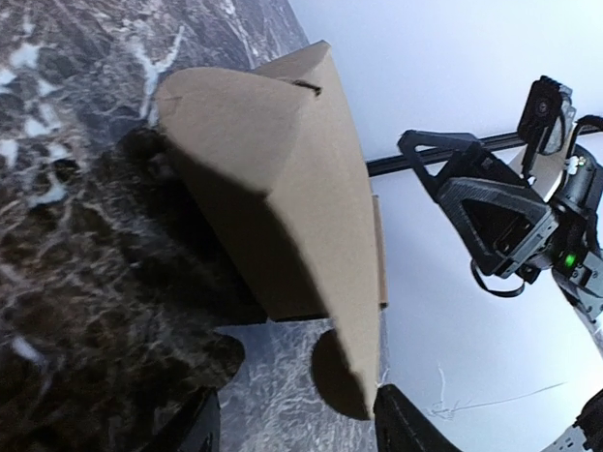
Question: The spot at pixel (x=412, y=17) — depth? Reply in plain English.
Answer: Around 452 mm.

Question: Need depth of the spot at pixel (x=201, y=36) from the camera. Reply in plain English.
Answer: It's about 159 mm away.

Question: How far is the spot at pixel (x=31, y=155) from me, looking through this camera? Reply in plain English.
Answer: Estimated at 65 mm.

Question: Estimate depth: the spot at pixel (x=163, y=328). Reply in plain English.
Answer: The spot at pixel (x=163, y=328) sits about 101 mm away.

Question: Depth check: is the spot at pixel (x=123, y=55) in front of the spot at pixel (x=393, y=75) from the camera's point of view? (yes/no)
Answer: Yes.

